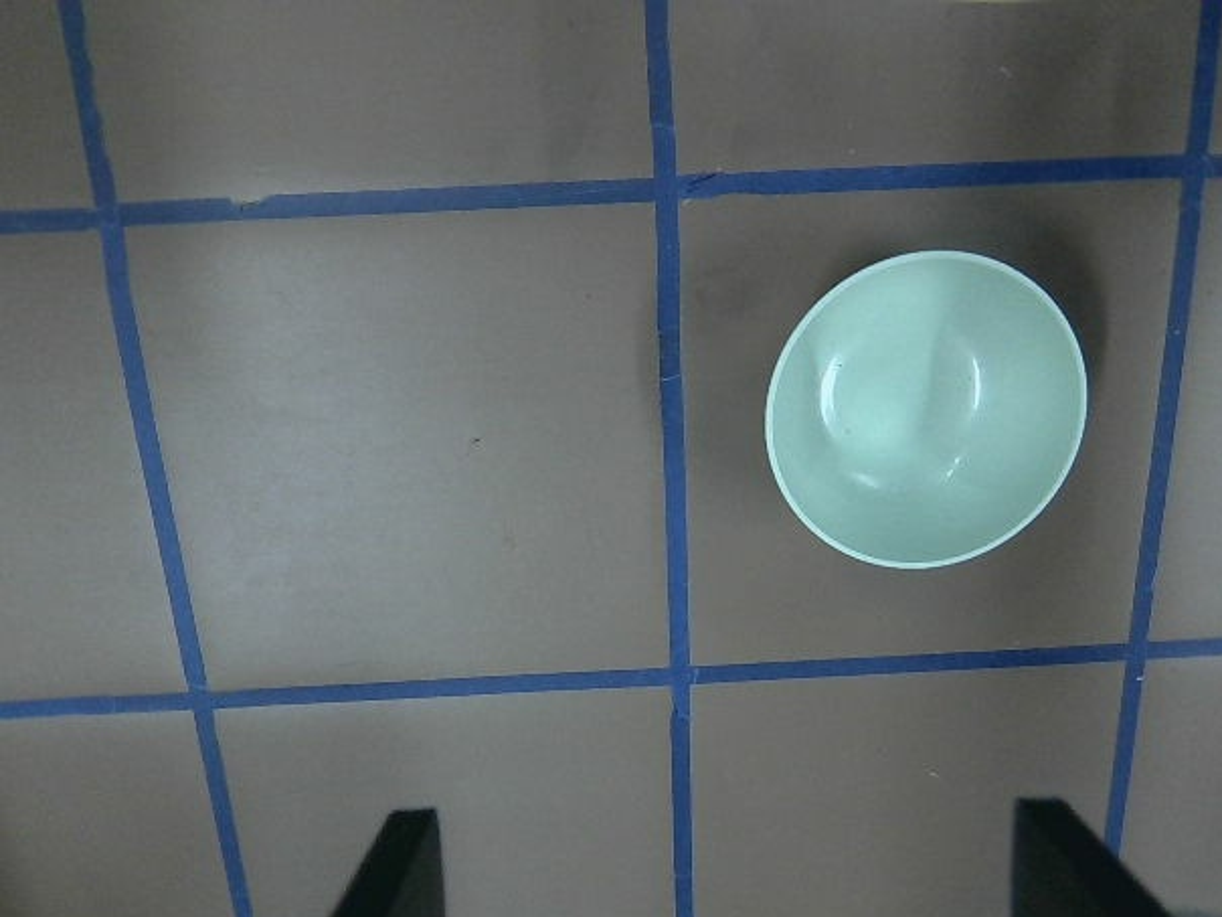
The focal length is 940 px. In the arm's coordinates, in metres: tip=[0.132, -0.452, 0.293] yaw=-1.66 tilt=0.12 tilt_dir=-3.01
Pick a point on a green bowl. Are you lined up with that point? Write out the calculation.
Green bowl: at (927, 405)
Spot straight below the gripper: (661, 467)
Error right in the image ≈ 0.124 m
Error up in the image ≈ 0.028 m
Image right, in the arm's axes = (cos(yaw), sin(yaw)) = (cos(-1.66), sin(-1.66)) = (-0.089, -0.996)
Image up, in the arm's axes = (-sin(yaw), cos(yaw)) = (0.996, -0.089)
Move = error right × image right + error up × image up = 0.124 × (-0.089, -0.996) + 0.028 × (0.996, -0.089) = (0.017, -0.126) m
Target = tip + move = (0.132, -0.452) + (0.017, -0.126) = (0.149, -0.578) m
Length of the move = √(0.017² + (-0.126)²) = 0.127 m
Lined up (within 0.02 m)? 0.127 ≥ 0.02, so no
